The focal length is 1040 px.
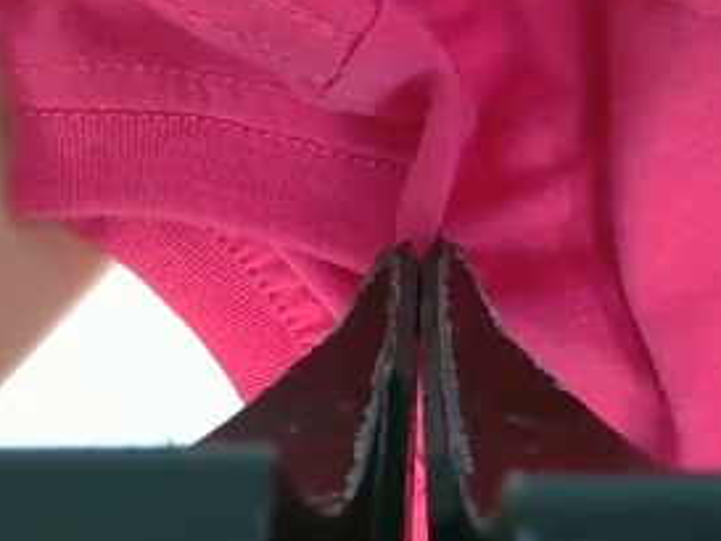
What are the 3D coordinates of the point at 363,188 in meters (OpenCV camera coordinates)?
(0.000, -0.012, 0.155)

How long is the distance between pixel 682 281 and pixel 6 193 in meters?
0.10

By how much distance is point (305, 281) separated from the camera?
6.65 inches

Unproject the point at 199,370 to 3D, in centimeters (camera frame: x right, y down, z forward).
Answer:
(-2.9, 1.8, 19.6)

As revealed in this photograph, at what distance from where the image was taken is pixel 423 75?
0.14 m

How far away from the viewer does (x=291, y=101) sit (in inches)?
5.90

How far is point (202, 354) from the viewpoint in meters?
0.19

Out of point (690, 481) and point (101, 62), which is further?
point (101, 62)

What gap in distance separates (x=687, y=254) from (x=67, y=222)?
99mm

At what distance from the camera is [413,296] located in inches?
4.77

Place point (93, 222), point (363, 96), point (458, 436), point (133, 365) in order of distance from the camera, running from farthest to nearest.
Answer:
point (133, 365)
point (93, 222)
point (363, 96)
point (458, 436)

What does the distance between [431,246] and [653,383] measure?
0.04m

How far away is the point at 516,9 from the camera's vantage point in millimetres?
138

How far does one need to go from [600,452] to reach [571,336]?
7.8 cm

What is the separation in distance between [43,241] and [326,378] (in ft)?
0.29

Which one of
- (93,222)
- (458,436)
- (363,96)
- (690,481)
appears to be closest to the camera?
(690,481)

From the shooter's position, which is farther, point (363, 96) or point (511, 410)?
point (363, 96)

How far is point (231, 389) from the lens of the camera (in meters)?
0.20

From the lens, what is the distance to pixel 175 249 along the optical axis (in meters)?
0.17

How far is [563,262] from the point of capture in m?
0.15

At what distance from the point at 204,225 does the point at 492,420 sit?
0.300 feet

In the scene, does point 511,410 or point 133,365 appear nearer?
point 511,410

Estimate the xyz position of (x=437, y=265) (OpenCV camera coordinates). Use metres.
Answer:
(0.010, -0.001, 0.134)
